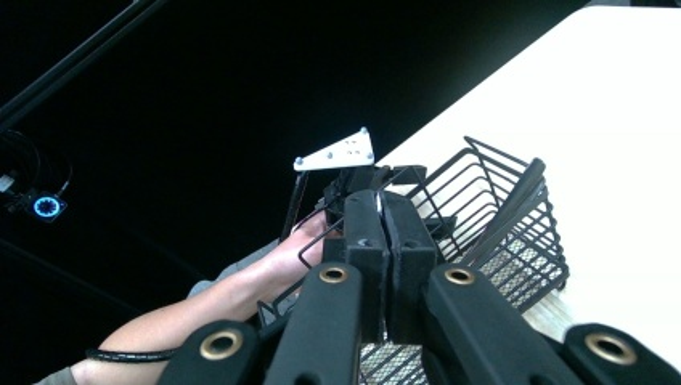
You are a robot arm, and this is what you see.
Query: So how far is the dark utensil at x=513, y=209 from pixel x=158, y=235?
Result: Just about 124.2 cm.
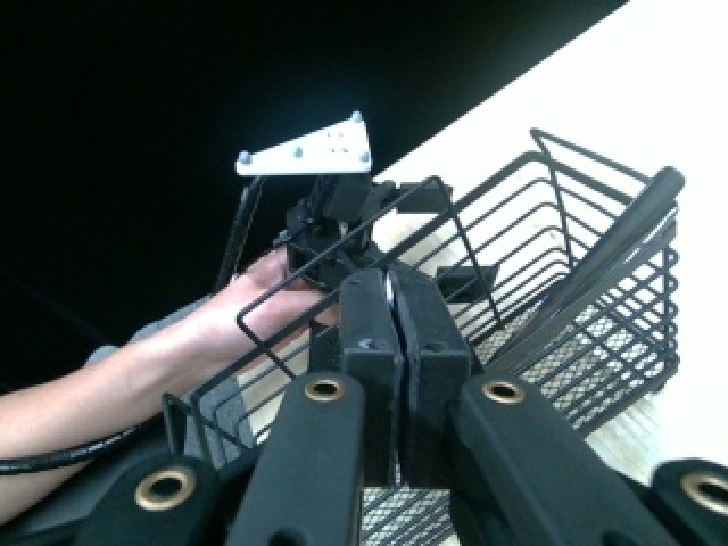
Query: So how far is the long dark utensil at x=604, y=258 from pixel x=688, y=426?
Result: Just about 12.5 cm.
